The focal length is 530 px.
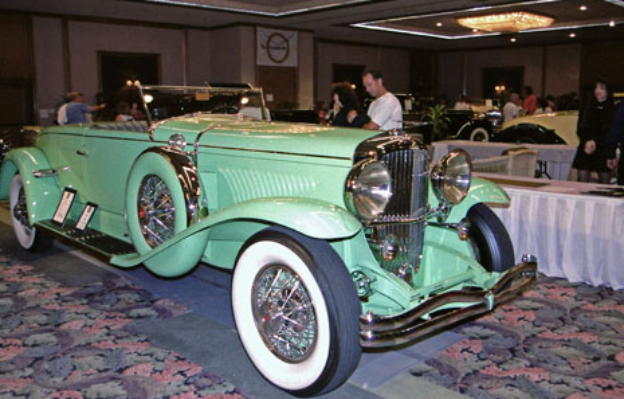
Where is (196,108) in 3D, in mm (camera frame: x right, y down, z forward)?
(-893, -706, 4102)

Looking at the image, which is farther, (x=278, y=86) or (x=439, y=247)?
(x=278, y=86)

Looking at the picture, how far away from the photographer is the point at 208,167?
3.31 meters

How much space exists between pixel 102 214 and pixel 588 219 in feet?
12.6

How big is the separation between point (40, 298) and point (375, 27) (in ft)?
45.3

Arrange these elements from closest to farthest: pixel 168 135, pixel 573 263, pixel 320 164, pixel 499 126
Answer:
pixel 320 164 < pixel 168 135 < pixel 573 263 < pixel 499 126

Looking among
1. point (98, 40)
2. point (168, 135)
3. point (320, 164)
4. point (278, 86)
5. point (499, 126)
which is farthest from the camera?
point (278, 86)

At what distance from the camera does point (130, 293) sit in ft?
12.9

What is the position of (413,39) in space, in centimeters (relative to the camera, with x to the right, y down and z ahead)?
(351, -551, 1838)

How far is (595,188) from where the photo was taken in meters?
4.43

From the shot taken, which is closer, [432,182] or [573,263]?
[432,182]

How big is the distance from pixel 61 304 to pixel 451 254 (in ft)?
8.76

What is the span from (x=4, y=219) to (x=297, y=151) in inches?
212

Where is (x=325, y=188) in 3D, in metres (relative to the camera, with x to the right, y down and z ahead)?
(0.07, -0.05, 2.68)

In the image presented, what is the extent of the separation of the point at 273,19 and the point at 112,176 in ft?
35.4

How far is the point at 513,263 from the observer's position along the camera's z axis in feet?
10.3

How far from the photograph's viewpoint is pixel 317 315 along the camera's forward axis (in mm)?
2265

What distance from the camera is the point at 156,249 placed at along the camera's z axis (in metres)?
3.11

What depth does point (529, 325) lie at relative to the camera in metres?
3.38

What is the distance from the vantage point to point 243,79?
47.5ft

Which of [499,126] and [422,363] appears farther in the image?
[499,126]

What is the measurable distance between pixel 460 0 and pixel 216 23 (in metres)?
6.43

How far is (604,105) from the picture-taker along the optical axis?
6.06 m
